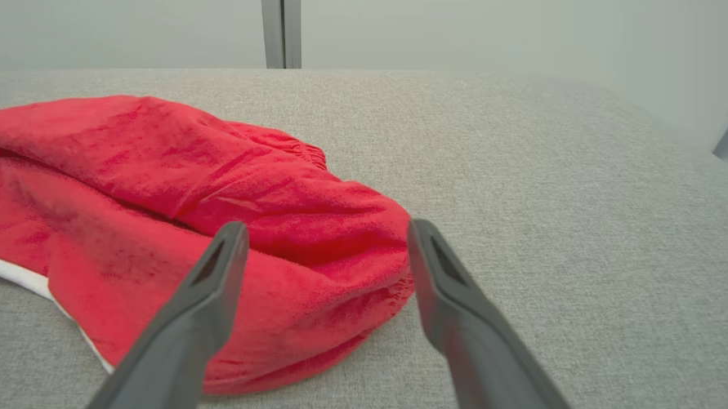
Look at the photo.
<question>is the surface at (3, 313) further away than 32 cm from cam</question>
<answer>No.</answer>
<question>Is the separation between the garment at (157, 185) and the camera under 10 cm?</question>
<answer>No.</answer>
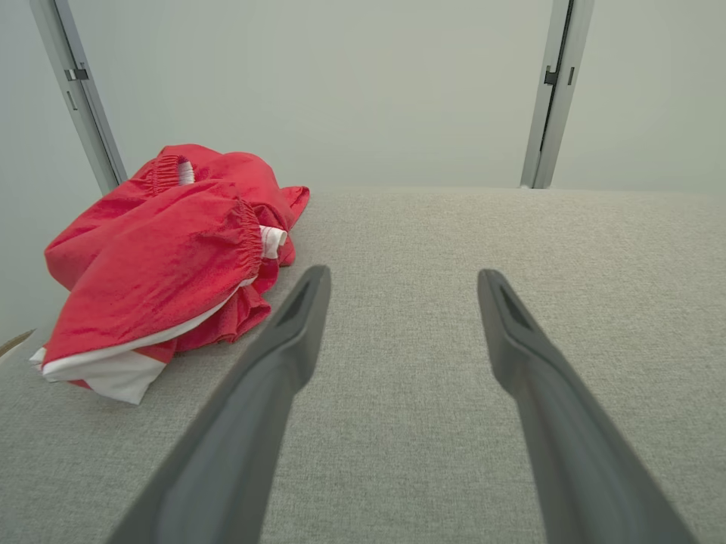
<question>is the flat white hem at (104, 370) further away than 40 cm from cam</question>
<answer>No.</answer>
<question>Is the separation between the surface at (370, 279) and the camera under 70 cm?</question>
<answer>Yes.</answer>
